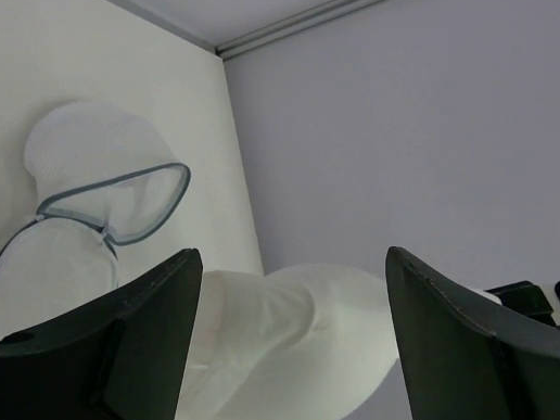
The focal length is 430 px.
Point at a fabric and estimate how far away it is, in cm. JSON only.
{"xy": [105, 172], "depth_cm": 46.0}
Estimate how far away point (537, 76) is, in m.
0.739
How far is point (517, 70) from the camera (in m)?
0.751
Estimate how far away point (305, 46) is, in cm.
89.9
